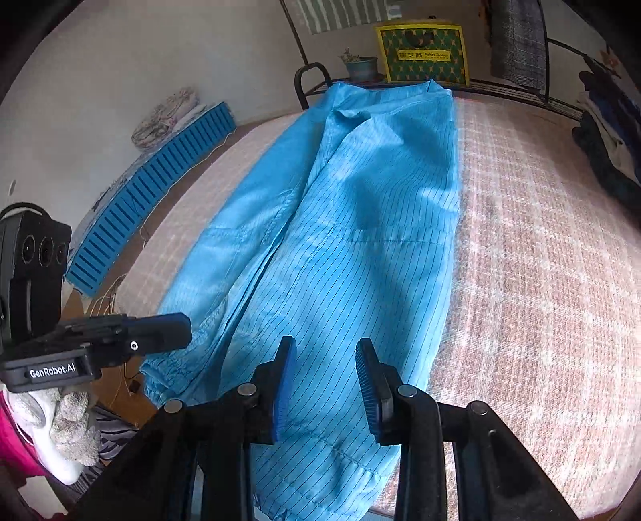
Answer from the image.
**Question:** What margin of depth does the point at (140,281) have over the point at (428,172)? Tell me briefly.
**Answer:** 13.1 cm, approximately.

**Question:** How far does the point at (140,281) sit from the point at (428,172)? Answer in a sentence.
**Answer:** I'd say 47.5 cm.

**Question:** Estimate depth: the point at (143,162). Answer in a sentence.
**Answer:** Its depth is about 127.4 cm.

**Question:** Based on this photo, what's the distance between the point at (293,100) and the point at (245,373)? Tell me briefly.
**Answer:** 186.1 cm or so.

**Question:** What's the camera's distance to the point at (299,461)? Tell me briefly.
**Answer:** 11.8 cm or so.

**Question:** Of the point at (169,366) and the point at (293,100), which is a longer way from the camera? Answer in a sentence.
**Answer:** That would be the point at (293,100).

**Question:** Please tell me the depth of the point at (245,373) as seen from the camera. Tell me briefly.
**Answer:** 16.5 cm.

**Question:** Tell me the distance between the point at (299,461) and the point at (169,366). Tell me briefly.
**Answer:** 14.0 cm or so.

